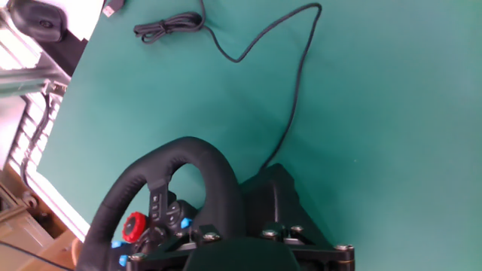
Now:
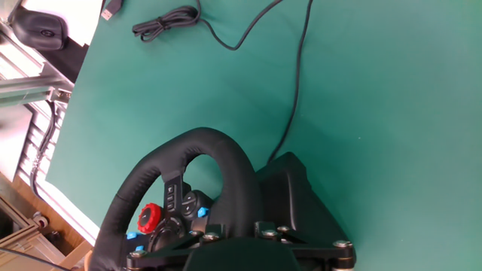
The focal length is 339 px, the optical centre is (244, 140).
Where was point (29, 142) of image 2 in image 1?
[21, 131]
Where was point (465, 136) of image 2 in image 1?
[461, 169]
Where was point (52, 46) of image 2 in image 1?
[50, 37]
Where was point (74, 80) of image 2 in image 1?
[71, 74]
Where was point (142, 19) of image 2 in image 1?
[145, 19]
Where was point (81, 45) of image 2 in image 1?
[80, 39]
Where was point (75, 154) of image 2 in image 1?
[67, 148]
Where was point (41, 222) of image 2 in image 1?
[30, 202]
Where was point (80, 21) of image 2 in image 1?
[81, 14]
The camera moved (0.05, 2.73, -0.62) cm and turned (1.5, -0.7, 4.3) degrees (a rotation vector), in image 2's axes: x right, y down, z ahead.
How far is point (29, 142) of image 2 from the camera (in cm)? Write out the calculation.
Match in image 1: (21, 131)
Lens distortion: small
Without the rotation = (21, 131) rotated by (-1.5, 0.7, -4.3) degrees = (27, 156)
Parallax in y = 156 - 142 = 14 px
Pixels from centre = 156 - 140 = 16 px
Depth = (focal length · move down - pixels from centre · move ahead) / parallax = (339 · 2.73 - 16 · (-0.62)) / 14 = (925.47 - (-9.92)) / 14 = 935.39 / 14 = 66.8 cm
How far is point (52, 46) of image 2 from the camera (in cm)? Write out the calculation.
Match in image 1: (50, 37)
Lens distortion: small
Without the rotation = (50, 37) rotated by (-1.5, 0.7, -4.3) degrees = (50, 62)
Parallax in y = 62 - 46 = 16 px
Pixels from centre = 62 - 140 = -78 px
Depth = (focal length · move down - pixels from centre · move ahead) / parallax = (339 · 2.73 - (-78) · (-0.62)) / 16 = (925.47 - 48.36) / 16 = 877.11 / 16 = 54.8 cm
